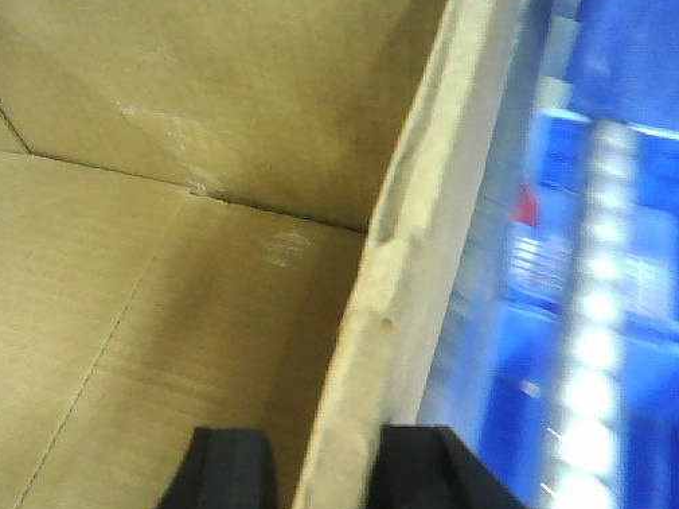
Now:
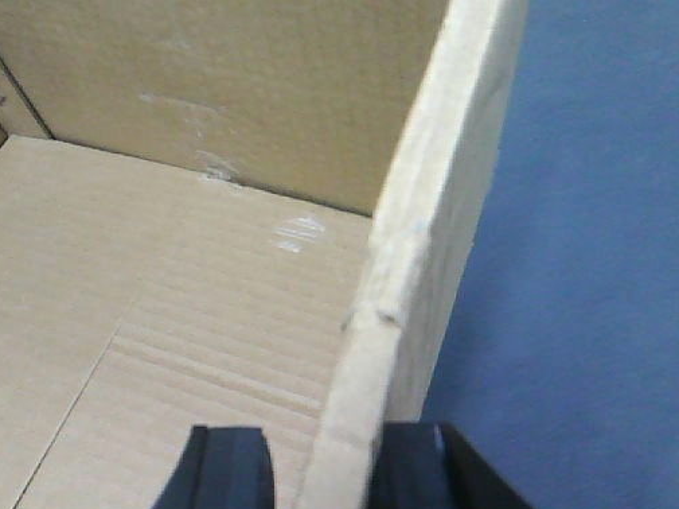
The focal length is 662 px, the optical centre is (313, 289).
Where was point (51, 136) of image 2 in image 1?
[28, 151]
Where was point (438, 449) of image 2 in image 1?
on the gripper
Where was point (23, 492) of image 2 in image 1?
out of view
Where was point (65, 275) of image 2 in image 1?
[46, 294]
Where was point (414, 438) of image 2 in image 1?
on the gripper
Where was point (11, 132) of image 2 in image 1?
out of view
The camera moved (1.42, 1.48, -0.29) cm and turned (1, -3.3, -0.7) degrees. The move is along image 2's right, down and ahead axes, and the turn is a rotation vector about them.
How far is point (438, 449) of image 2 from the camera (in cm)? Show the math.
Same point in image 1: it moves with the camera, so can't triangulate
Depth by eye ~ 9.6 cm
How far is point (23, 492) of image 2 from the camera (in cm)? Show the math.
Same point in image 1: out of view, so can't triangulate
Depth by eye ~ 29.7 cm
